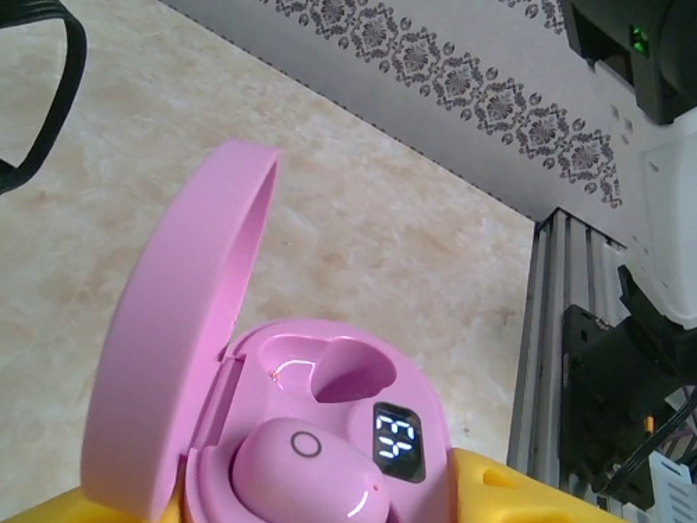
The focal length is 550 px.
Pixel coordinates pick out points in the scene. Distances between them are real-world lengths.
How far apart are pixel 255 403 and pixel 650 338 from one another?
15.75 inches

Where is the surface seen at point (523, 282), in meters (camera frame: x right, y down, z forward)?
(0.171, 0.021, 0.547)

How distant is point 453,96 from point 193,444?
677 millimetres

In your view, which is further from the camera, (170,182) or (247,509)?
(170,182)

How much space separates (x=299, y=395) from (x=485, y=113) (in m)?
0.659

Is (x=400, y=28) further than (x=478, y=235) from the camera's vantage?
Yes

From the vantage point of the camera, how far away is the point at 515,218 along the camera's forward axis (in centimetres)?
64.5

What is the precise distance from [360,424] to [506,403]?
35.2cm

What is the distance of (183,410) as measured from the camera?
0.063 m

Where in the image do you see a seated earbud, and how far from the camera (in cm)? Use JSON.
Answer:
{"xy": [305, 483], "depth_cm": 6.4}

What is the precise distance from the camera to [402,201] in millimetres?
562

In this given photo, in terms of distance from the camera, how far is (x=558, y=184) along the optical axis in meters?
0.704

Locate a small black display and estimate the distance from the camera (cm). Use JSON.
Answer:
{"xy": [396, 438], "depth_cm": 8.4}

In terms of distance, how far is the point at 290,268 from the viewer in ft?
1.359

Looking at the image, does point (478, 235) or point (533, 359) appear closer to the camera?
point (533, 359)

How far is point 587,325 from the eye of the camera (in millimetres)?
525

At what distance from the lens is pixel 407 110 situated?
71.9 cm

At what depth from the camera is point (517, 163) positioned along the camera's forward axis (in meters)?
0.708

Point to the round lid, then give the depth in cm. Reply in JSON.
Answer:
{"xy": [180, 350], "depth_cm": 5.8}

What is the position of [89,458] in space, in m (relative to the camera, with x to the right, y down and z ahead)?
(-0.029, 0.022, 0.059)
